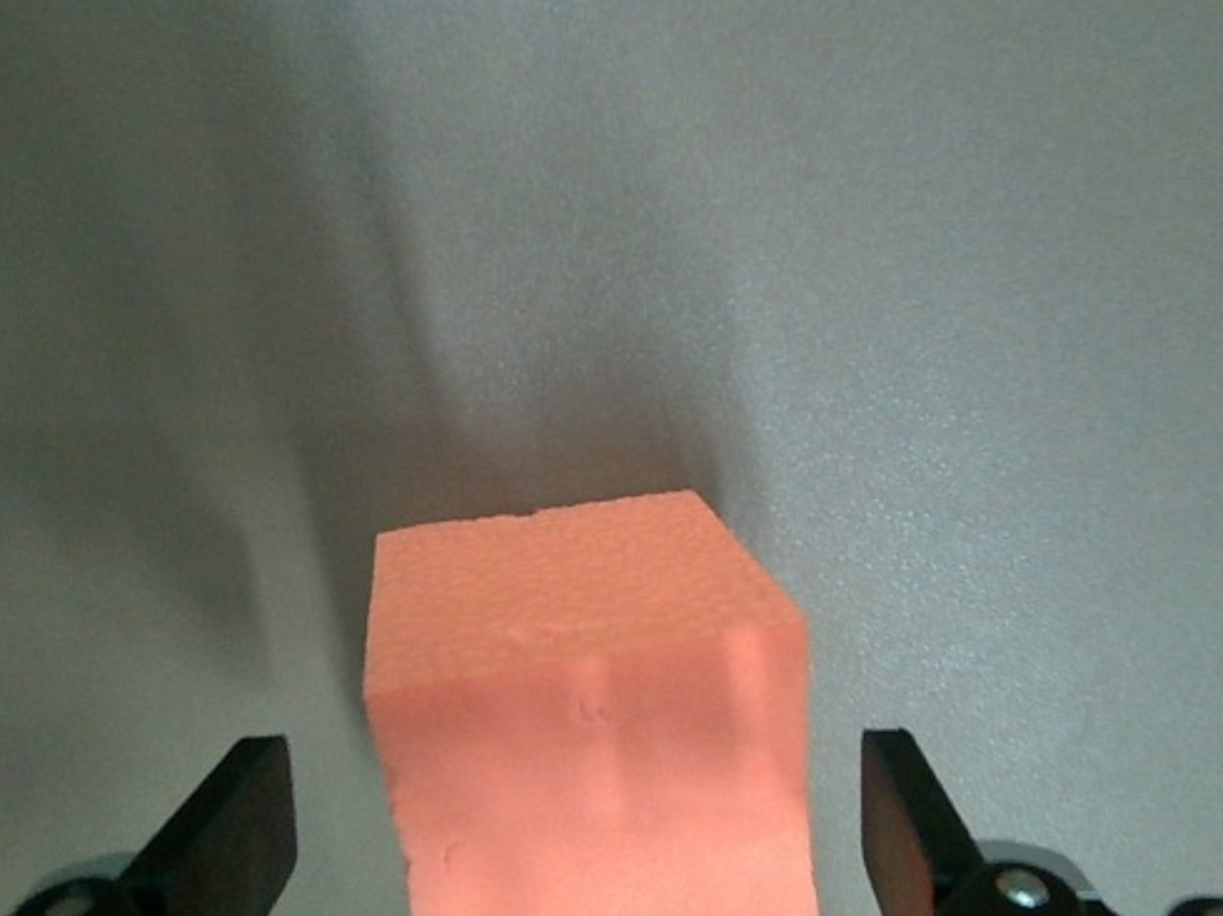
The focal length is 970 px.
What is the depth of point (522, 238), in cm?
17.8
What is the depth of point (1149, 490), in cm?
19.4
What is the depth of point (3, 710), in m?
0.188
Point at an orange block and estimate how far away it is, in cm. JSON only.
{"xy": [590, 670], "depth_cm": 12.6}
